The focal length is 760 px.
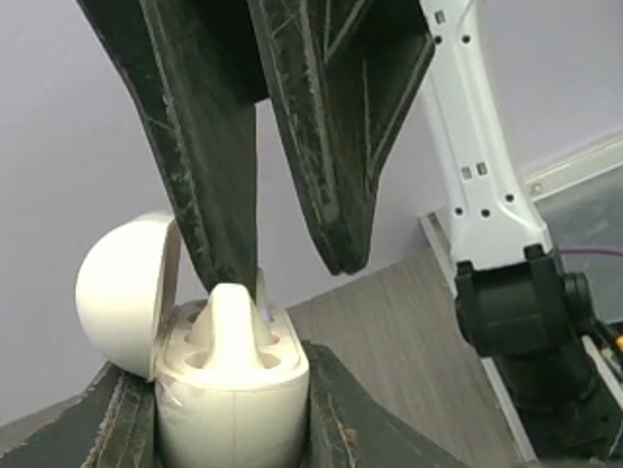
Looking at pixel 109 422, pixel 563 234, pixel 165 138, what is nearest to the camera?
pixel 109 422

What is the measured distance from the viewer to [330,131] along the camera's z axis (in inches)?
5.09

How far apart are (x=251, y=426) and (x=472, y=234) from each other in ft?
1.434

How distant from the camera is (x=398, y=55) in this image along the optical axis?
0.180m

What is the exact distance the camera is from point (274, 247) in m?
0.858

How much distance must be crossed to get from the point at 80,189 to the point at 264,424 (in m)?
0.750

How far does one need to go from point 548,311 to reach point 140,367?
17.36 inches

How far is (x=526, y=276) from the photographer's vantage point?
52.1 centimetres

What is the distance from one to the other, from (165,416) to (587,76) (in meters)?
0.781

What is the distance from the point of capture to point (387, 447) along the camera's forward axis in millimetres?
90

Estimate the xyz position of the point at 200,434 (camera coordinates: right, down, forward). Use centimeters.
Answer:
(-1.6, 2.9, 10.9)

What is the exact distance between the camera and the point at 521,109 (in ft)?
2.681

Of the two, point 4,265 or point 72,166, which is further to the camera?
point 4,265

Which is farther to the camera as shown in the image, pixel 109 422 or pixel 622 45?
pixel 622 45

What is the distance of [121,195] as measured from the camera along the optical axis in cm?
82.4

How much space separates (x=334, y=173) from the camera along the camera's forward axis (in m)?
0.128

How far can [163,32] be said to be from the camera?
0.139 meters

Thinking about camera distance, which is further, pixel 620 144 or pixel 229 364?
pixel 620 144

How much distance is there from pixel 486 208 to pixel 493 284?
0.170 feet

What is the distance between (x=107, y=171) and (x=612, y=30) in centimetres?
53.3

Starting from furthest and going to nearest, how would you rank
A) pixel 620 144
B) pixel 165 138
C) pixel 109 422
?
pixel 620 144
pixel 165 138
pixel 109 422

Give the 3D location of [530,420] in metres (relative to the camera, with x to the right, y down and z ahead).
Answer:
(0.166, 0.143, 0.591)

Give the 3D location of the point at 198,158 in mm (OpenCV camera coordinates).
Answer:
(-20, -13, 135)
